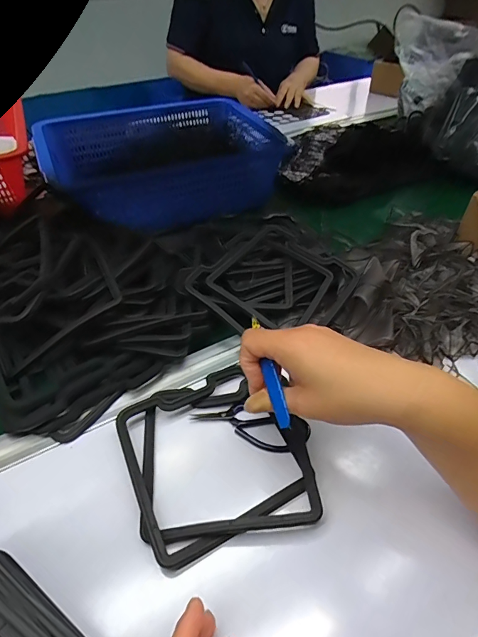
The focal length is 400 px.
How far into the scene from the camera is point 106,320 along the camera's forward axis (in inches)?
18.03

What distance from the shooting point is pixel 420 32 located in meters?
0.847

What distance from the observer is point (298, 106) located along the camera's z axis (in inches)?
43.93

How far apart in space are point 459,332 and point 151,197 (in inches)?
19.26

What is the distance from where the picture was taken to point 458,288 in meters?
0.496

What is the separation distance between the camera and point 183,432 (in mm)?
397

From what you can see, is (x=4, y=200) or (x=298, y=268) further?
(x=4, y=200)

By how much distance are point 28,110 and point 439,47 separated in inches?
81.51

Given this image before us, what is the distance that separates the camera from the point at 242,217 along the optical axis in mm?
617

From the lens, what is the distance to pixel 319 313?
498 mm

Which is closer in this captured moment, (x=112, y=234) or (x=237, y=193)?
(x=112, y=234)

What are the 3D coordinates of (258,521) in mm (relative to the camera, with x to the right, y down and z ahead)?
(16, 162, 319)

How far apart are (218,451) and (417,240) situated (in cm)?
40.7

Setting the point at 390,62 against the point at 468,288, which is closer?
the point at 468,288

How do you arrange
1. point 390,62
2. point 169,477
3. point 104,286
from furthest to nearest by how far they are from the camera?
point 390,62 > point 104,286 > point 169,477

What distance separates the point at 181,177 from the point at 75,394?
1.344 ft

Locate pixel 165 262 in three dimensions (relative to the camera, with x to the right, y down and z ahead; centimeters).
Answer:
(-9.6, -7.3, 52.1)

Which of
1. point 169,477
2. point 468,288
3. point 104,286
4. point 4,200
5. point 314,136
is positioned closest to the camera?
point 169,477

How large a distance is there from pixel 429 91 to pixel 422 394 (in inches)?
32.11

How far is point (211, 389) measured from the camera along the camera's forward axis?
1.365 feet

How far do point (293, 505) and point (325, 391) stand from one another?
114 mm

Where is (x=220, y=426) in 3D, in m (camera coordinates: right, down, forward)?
(-0.018, 0.107, 0.399)

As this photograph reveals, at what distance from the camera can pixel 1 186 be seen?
65.6 cm
